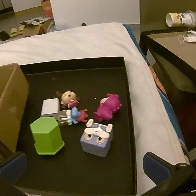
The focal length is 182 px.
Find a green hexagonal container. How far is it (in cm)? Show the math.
Position in the image: (46, 136)
Edge pixels: (41, 116), (52, 155)
Span in the image = sqrt((52 - 41)**2 + (155 - 116)**2) = 41 px
Real span ~ 7.0 cm
Distance = focal length * real span / span in the image = 182 * 7.0 / 41 = 31.1 cm
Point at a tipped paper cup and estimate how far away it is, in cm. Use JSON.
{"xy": [177, 18], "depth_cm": 60.6}
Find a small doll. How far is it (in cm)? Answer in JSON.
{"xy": [68, 97], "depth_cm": 37.8}
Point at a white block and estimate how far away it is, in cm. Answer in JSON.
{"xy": [50, 107], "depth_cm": 37.4}
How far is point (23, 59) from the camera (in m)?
0.583
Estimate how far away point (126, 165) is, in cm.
28.5
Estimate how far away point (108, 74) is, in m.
0.457
